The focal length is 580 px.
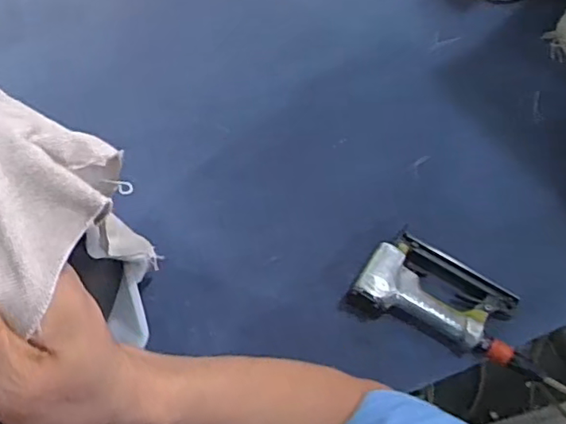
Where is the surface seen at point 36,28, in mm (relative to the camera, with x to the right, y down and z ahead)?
(-419, -312, 978)

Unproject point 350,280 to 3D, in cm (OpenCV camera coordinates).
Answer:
(9.0, 9.3, 78.2)

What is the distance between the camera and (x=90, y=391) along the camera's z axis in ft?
0.959

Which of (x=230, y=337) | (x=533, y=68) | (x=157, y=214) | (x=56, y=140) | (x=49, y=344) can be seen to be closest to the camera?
(x=49, y=344)

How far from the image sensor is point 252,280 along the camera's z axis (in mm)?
772

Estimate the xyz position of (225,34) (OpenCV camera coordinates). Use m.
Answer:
(-0.100, -0.309, 1.004)

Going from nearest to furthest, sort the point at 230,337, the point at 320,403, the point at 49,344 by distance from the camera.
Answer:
the point at 49,344, the point at 320,403, the point at 230,337

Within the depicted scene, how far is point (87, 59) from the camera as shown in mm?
983

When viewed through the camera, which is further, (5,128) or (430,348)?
(430,348)

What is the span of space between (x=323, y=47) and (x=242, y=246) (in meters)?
0.410

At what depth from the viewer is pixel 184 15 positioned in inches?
40.37

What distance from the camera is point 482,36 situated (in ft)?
3.152

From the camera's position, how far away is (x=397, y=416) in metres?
0.403

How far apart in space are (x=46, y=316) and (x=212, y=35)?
0.815 metres

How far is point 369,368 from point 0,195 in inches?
23.42

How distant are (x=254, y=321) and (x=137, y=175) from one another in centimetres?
29.9

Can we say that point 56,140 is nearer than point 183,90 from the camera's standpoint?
Yes

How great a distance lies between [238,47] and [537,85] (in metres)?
0.497

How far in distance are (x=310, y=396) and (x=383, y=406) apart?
0.173 feet

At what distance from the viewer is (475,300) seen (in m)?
0.772

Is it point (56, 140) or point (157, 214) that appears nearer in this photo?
point (56, 140)

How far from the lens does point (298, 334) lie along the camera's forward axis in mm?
751

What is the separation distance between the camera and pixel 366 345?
75.9 centimetres
